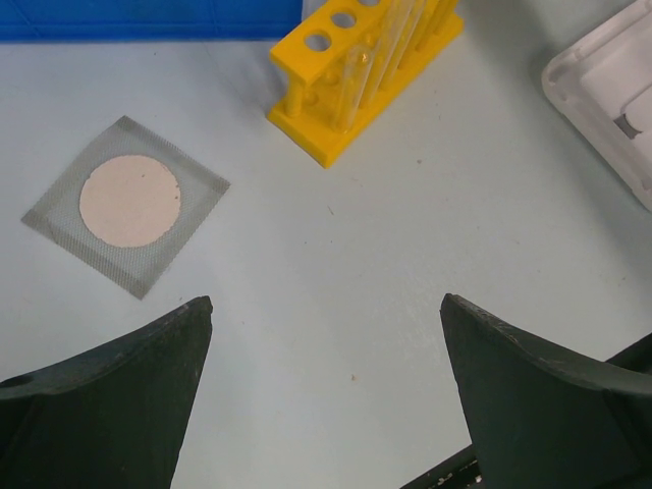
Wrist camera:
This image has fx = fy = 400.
Please tell me the depth of point (454, 409) as seen from the camera. Use inches.
Answer: Around 13.4 inches.
Please tell me the depth of point (395, 464) as seen from the camera. Use inches.
Answer: Around 12.8 inches.
Please tell me the depth of point (323, 247) as seen from the camera. Use inches.
Answer: Around 14.2 inches.
Please tell me the depth of point (438, 156) as seen from the camera. Use inches.
Answer: Around 15.8 inches.
